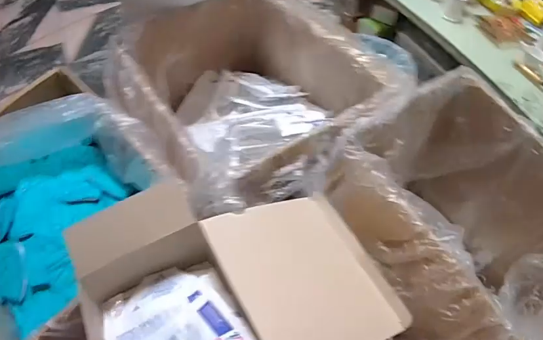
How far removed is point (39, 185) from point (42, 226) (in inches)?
4.60

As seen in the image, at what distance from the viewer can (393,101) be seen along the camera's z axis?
727 mm

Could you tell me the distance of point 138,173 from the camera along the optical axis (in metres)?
0.711

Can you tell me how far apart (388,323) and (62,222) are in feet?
1.988

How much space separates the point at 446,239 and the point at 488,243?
17.43 inches

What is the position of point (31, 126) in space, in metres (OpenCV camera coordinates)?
(-0.502, -0.115, 0.741)

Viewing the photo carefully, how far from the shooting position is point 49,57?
68.15 inches

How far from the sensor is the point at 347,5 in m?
1.470

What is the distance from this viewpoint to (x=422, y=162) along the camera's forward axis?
3.288 feet

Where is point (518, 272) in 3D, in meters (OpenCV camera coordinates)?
(0.606, 0.226, 0.831)

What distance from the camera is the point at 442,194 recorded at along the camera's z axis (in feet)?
3.269

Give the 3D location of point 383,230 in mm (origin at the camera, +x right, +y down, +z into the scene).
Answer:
(185, 98, 643)

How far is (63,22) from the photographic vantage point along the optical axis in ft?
6.139

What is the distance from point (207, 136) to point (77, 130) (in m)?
0.297

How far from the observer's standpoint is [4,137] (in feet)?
2.454

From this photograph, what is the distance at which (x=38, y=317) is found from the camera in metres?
0.636
